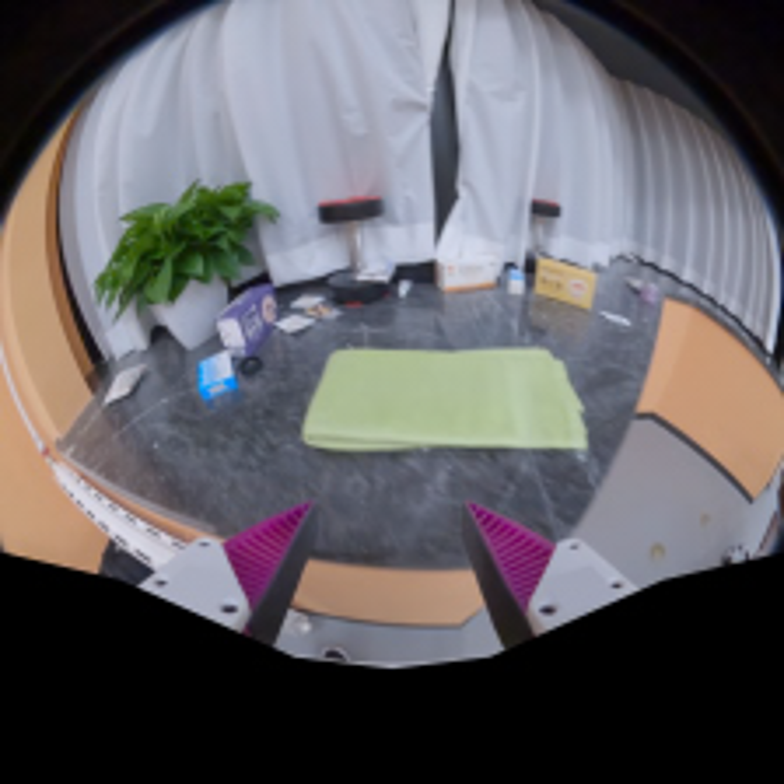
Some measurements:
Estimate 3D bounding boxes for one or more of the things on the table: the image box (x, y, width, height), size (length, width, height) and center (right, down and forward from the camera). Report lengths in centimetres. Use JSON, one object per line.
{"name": "green folded towel", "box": [304, 350, 284, 102], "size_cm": [38.9, 19.4, 2.3], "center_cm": [8.4, 0.4, 44.0]}

